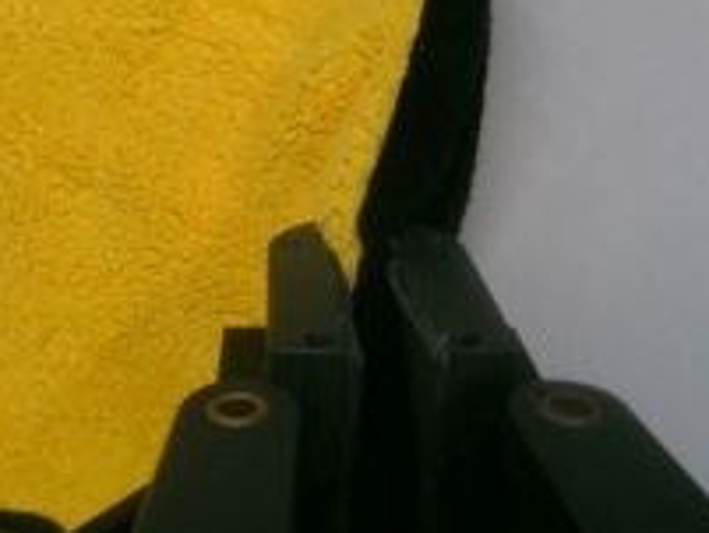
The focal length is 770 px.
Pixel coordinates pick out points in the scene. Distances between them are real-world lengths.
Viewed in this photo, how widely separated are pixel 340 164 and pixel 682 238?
7.2 cm

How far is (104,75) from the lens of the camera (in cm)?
12.7

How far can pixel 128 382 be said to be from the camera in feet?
0.337

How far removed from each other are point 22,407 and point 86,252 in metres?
0.024

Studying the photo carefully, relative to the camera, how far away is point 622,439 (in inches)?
2.61

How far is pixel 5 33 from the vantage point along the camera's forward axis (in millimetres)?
130

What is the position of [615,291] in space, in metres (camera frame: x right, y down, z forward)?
(0.046, 0.004, 0.142)

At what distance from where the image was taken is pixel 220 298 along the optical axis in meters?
0.108

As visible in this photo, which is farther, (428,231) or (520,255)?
(520,255)

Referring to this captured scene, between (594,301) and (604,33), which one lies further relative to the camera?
(604,33)

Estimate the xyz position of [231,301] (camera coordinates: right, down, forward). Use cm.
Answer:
(-1.8, 0.5, 10.8)

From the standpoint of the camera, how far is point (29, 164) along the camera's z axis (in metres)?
0.117

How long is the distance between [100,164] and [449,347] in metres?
0.069

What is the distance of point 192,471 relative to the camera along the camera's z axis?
62 millimetres

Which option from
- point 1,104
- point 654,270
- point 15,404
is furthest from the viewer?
point 654,270

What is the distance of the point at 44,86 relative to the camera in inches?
4.93

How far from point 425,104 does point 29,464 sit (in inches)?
2.96

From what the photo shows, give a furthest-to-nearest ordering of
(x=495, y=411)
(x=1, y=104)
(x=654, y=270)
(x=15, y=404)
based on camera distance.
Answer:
(x=654, y=270) → (x=1, y=104) → (x=15, y=404) → (x=495, y=411)

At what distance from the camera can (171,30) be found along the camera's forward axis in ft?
0.435

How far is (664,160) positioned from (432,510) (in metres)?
0.100

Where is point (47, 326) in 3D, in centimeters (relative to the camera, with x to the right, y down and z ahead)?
(-4.3, 0.8, 10.4)

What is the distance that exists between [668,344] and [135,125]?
9.8 cm

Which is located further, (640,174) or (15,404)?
(640,174)
